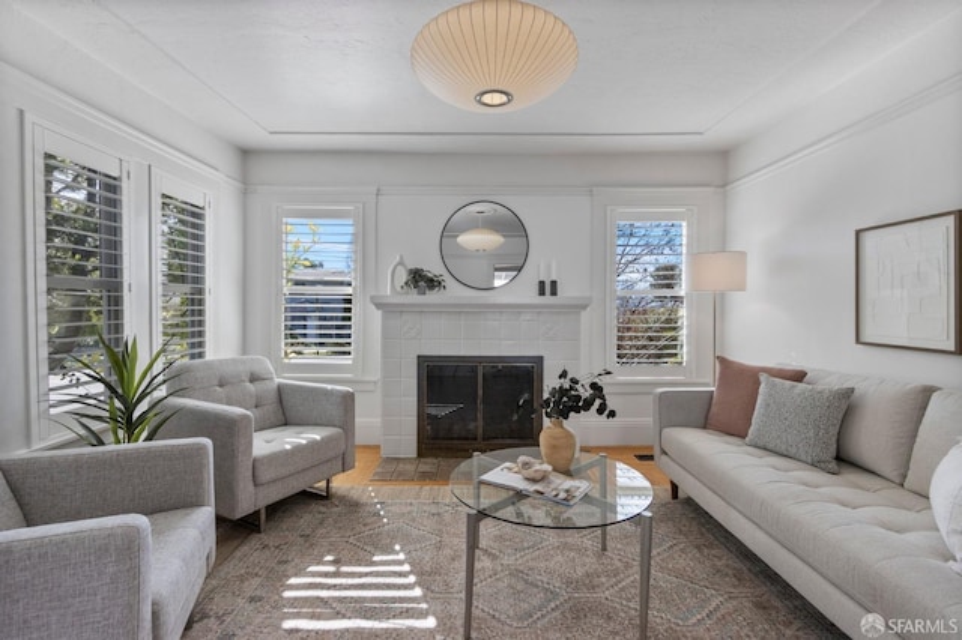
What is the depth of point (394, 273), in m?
3.991
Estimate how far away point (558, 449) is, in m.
2.162
